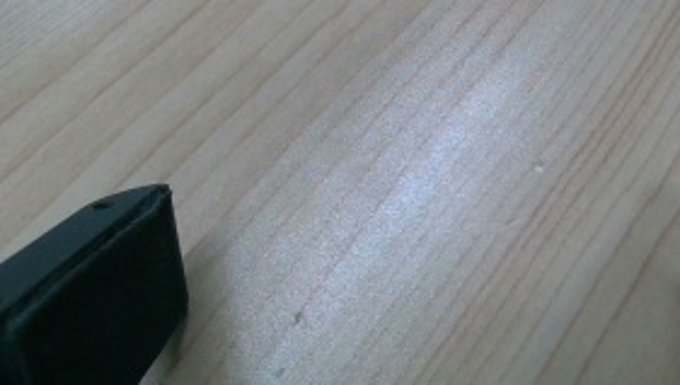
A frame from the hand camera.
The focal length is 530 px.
I'd like the distance from the camera to the spot at 640,313.
A: 22.9 centimetres B: 9.1 centimetres C: 14.4 centimetres D: 36.2 centimetres
=> B: 9.1 centimetres
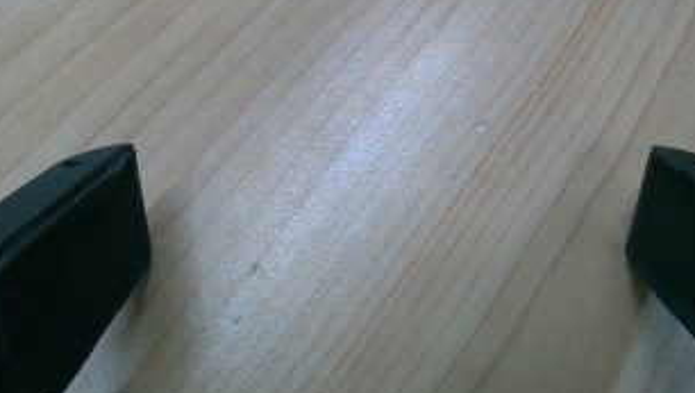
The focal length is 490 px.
I'd like the distance from the camera to the spot at 26,3.
A: 1.7 centimetres B: 6.2 centimetres C: 3.2 centimetres D: 11.8 centimetres
=> D: 11.8 centimetres
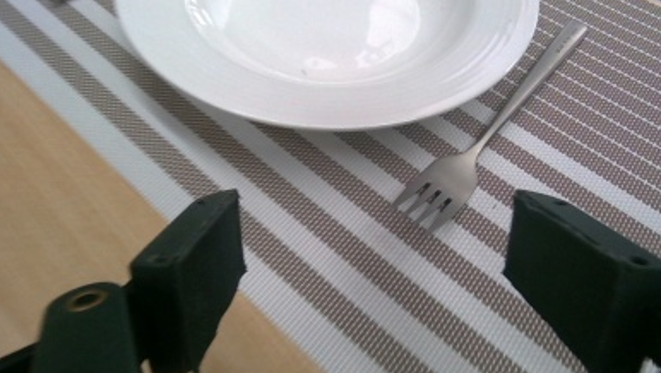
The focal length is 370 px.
I'd like the distance from the camera to the spot at 355,248.
A: 15.8 centimetres B: 29.1 centimetres C: 98.1 centimetres D: 53.4 centimetres
=> A: 15.8 centimetres
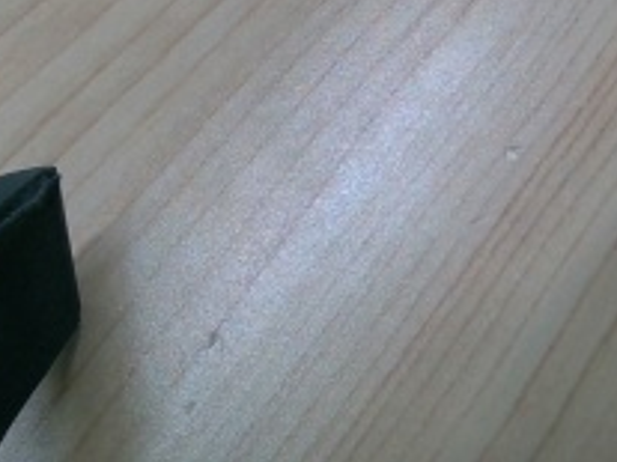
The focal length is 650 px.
I'd like the distance from the camera to the spot at 481,102.
A: 5.0 centimetres B: 11.0 centimetres
=> B: 11.0 centimetres
